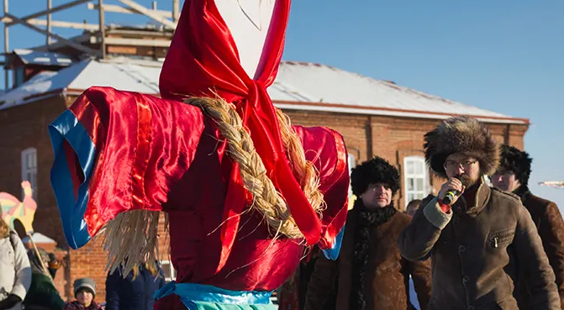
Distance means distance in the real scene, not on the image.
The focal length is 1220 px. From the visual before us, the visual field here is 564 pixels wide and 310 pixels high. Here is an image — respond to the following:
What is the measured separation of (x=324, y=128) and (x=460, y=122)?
5.66 ft

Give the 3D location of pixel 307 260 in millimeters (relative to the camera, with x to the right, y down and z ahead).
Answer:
(181, 756, 8790)

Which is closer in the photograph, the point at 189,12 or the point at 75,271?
the point at 189,12

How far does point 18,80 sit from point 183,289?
114 ft

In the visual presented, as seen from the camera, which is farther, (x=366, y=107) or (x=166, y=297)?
(x=366, y=107)

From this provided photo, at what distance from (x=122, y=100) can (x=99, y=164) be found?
208 mm

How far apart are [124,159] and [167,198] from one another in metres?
0.24

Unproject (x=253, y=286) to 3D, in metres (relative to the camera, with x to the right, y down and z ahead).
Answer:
(-0.09, 0.42, 3.90)

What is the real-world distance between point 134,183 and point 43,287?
339 inches

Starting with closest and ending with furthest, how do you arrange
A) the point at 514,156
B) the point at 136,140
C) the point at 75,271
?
the point at 136,140
the point at 514,156
the point at 75,271

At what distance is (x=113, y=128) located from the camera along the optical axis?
351cm

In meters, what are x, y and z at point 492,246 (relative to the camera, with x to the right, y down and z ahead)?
(1.03, 0.45, 5.90)

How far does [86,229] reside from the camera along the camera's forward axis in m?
3.43

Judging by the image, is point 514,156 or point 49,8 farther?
point 49,8

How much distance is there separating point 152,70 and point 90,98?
3048 centimetres

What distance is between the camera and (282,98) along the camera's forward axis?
32.9 meters

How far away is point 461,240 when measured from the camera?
19.5ft

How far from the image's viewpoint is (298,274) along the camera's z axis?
9587mm

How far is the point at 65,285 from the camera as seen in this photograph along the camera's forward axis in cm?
2862

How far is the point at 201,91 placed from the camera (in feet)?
13.1

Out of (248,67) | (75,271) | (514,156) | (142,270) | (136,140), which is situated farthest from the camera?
(75,271)

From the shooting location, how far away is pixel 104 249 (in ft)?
13.4

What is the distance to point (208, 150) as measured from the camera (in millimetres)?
3808
